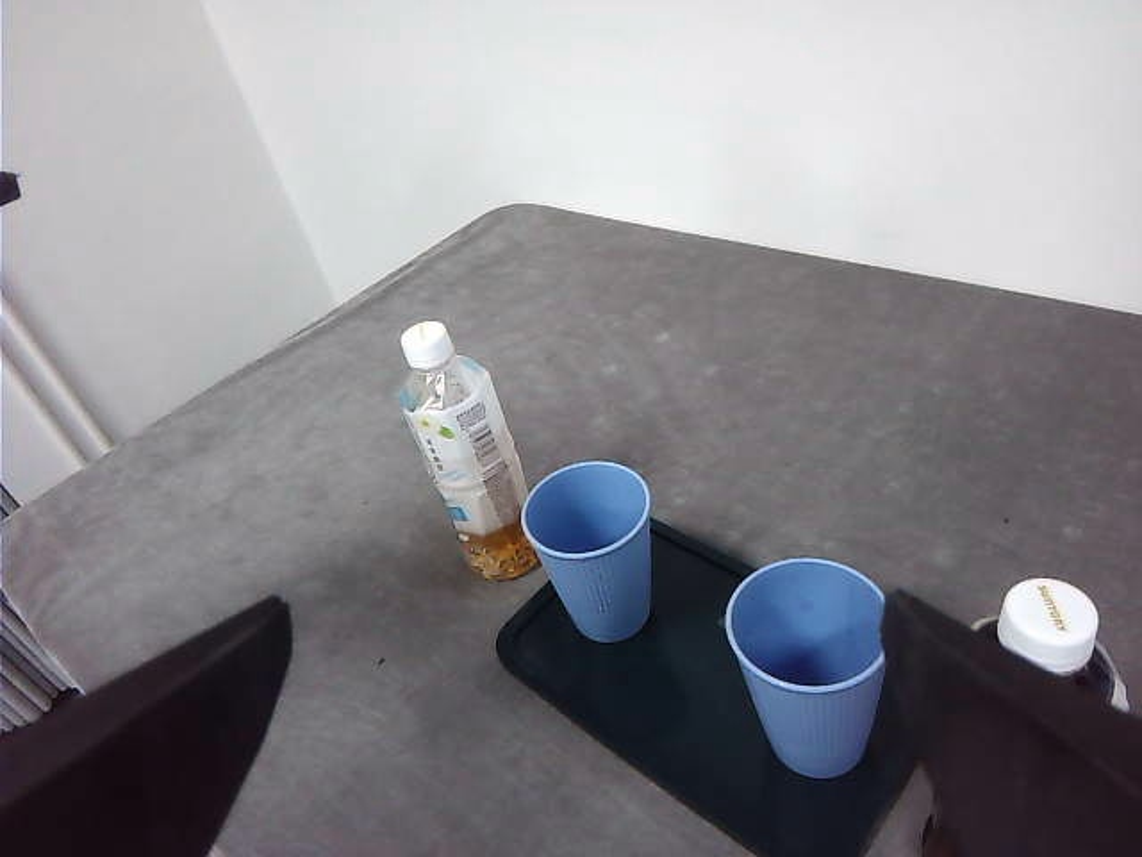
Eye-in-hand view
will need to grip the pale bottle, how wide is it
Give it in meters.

0.062 m

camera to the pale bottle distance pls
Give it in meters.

0.537 m

